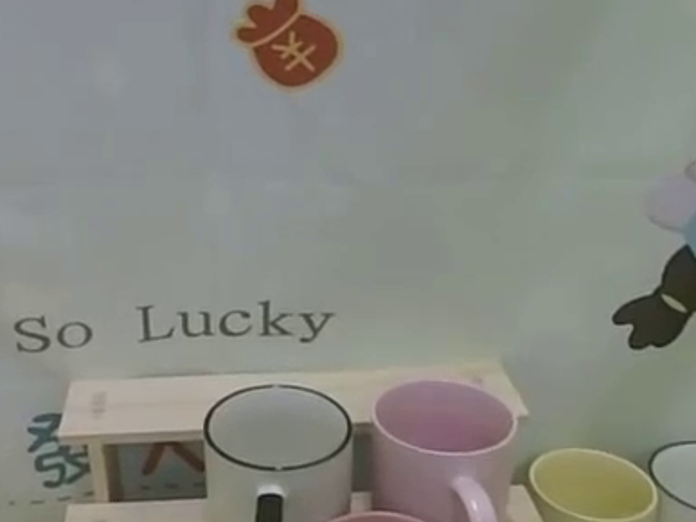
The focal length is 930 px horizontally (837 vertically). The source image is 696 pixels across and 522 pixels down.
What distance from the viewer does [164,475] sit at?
0.68 m

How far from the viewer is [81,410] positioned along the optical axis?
591 millimetres

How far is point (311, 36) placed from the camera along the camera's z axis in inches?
20.51

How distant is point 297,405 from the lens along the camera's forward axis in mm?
555

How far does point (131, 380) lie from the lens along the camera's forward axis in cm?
62.6

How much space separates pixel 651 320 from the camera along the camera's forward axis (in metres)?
0.64
